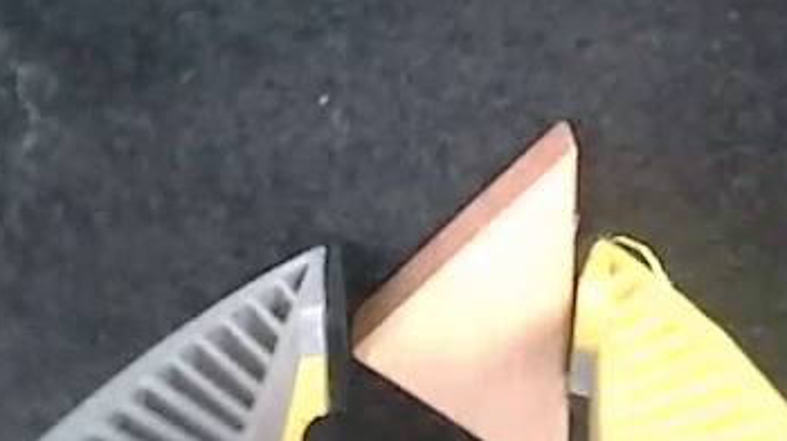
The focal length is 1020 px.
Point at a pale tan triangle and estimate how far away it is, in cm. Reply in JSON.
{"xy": [466, 329], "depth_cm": 11.4}
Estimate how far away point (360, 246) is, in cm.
11.6
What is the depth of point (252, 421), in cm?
9.7
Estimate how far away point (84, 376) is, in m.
0.12
